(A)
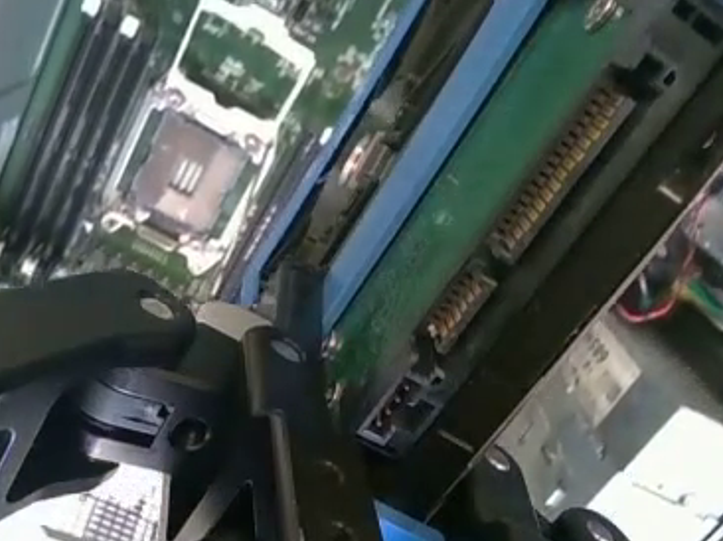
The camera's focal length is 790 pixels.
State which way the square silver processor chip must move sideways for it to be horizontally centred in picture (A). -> right
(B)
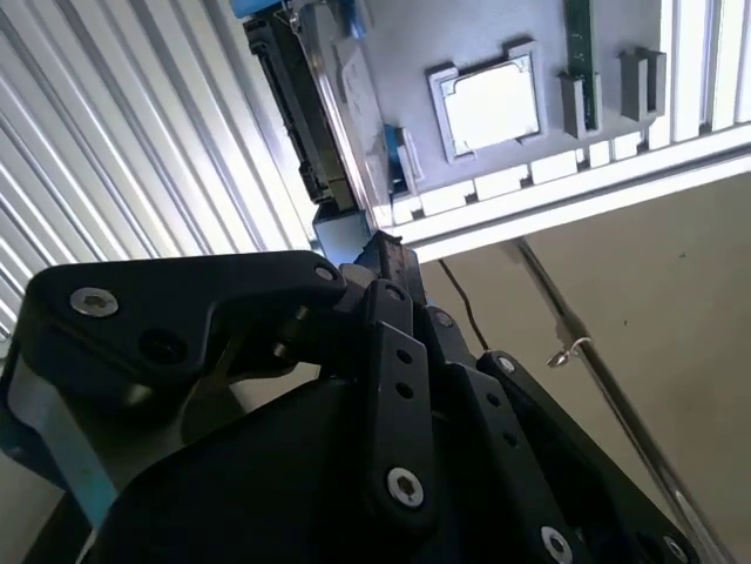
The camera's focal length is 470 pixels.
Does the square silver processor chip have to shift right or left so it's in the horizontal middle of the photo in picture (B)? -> left
